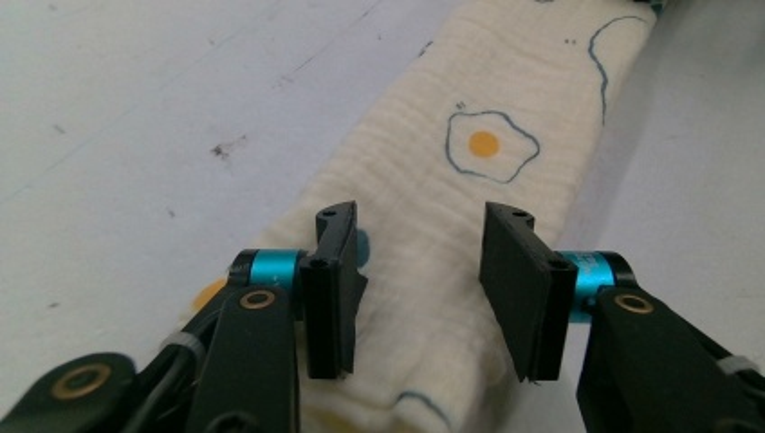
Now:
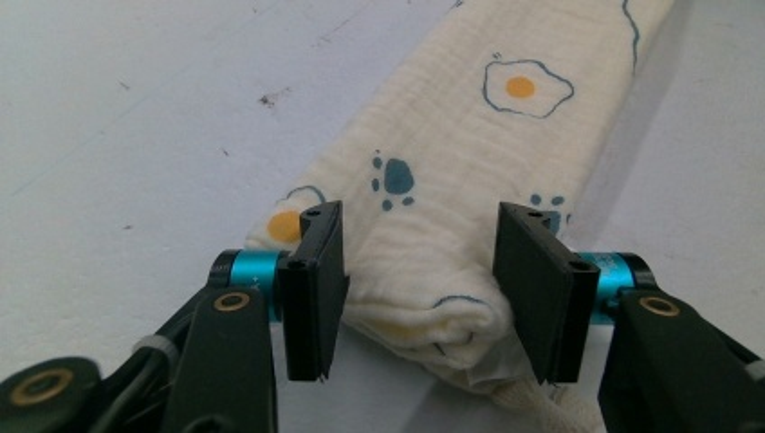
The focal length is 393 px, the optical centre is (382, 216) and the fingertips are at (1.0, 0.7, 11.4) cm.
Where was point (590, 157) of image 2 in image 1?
[559, 220]
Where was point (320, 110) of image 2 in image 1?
[279, 164]
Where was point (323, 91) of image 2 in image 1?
[283, 141]
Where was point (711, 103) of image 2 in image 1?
[683, 162]
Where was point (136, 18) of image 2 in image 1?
[76, 47]
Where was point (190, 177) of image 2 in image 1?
[130, 243]
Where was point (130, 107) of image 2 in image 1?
[64, 156]
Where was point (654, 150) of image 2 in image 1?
[624, 214]
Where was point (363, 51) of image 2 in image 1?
[328, 94]
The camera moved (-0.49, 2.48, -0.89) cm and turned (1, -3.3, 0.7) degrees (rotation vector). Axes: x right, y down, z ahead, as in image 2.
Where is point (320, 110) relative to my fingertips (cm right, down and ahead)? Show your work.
In image 1: (279, 164)
Lens distortion: small
Corrected for the turn = (279, 164) rotated by (-1, 3.3, -0.7) degrees = (302, 173)
Disparity in y = 173 - 110 = 63 px
Pixels from centre = 173 - 216 = -43 px
Depth = (focal length * move down - pixels from centre * move ahead) / disparity = (393 * 2.48 - (-43) * (-0.89)) / 63 = (974.64 - 38.27) / 63 = 936.37 / 63 = 14.9 cm
Right of the camera = (x - centre x) * depth / focal length = (320 - 382) * 14.9 / 393 = -2.4 cm
Down from the camera = (y - centre y) * depth / focal length = (110 - 216) * 14.9 / 393 = -4.0 cm
Offset = (right, down, depth) - fingertips = (-2.4, -4.0, 14.9) - (1.0, 0.7, 11.4) = (-3.4, -4.7, 3.5) cm
Would closing now pinch that exact spot? no
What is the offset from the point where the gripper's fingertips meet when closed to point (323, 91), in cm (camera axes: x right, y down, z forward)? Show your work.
In image 1: (283, 141)
Lens distortion: small
Corrected for the turn = (283, 141) rotated by (-1, 3.3, -0.7) degrees = (306, 150)
Disparity in y = 150 - 91 = 59 px
Pixels from centre = 150 - 216 = -66 px
Depth = (focal length * move down - pixels from centre * move ahead) / disparity = (393 * 2.48 - (-66) * (-0.89)) / 59 = (974.64 - 58.74) / 59 = 915.9 / 59 = 15.5 cm
Right of the camera = (x - centre x) * depth / focal length = (323 - 382) * 15.5 / 393 = -2.3 cm
Down from the camera = (y - centre y) * depth / focal length = (91 - 216) * 15.5 / 393 = -4.9 cm
Offset = (right, down, depth) - fingertips = (-2.3, -4.9, 15.5) - (1.0, 0.7, 11.4) = (-3.3, -5.6, 4.1) cm
Would closing now pinch that exact spot? no
